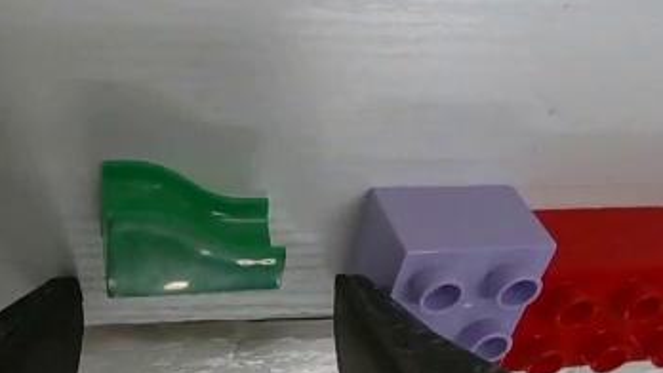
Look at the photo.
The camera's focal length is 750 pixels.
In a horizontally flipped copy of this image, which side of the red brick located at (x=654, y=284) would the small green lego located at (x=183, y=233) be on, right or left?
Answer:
right
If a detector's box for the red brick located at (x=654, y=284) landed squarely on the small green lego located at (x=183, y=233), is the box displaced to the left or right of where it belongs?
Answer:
left
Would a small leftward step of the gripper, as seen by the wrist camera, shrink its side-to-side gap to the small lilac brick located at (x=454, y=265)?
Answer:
no
